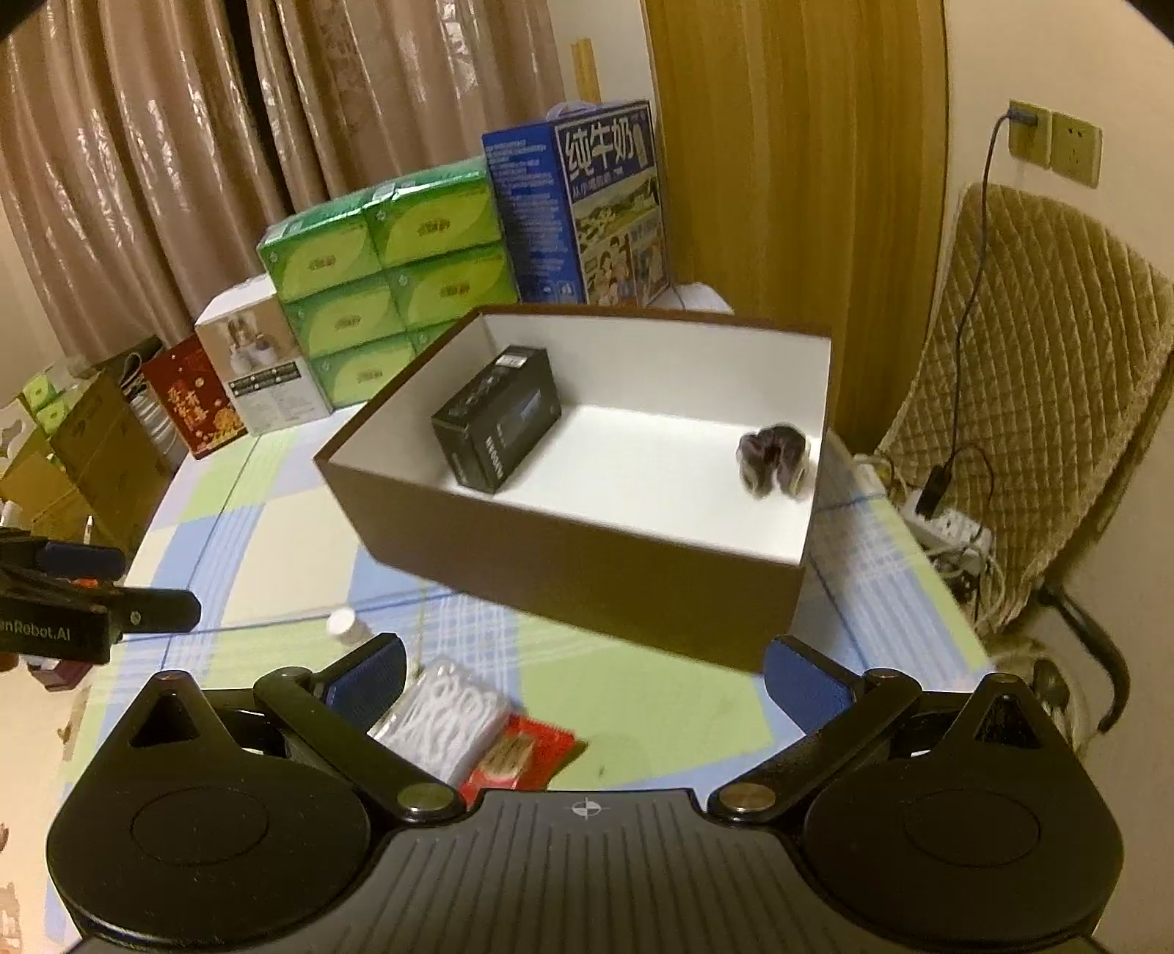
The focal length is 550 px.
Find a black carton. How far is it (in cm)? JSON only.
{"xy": [497, 428], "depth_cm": 46.3}
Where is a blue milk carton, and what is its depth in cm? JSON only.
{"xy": [587, 205], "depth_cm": 52.2}
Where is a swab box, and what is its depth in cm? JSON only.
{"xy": [446, 717], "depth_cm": 30.7}
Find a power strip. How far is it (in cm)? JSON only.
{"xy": [951, 526], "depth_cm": 66.3}
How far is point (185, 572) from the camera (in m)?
0.478
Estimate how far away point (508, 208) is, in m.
0.525
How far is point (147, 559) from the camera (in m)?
0.501
